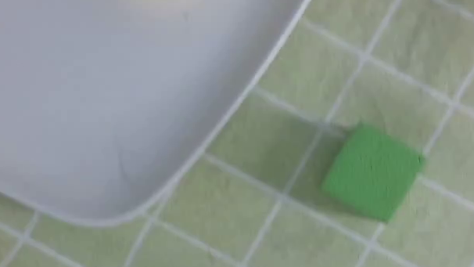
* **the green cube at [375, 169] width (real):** 34 millimeters
